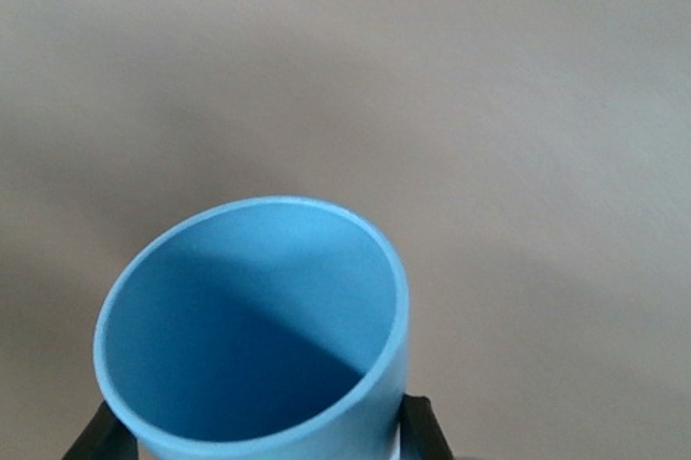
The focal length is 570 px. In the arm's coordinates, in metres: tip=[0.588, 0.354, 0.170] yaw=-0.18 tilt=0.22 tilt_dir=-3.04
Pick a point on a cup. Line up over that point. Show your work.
Cup: pixel (259, 360)
Going straight down, the gripper lands at: (267, 416)
Error right in the image ≈ -0.009 m
Error up in the image ≈ 0.005 m
Image right, in the arm's axes = (cos(yaw), sin(yaw)) = (cos(-0.18), sin(-0.18)) = (0.984, -0.179)
Image up, in the arm's axes = (-sin(yaw), cos(yaw)) = (0.179, 0.984)
Move = error right × image right + error up × image up = -0.009 × (0.984, -0.179) + 0.005 × (0.179, 0.984) = (-0.008, 0.007) m
Target = tip + move = (0.588, 0.354) + (-0.008, 0.007) = (0.580, 0.361) m
Distance to move = √((-0.008)² + 0.007²) = 0.011 m
Lined up before the move (within 0.02 m)? 0.011 < 0.02, so yes
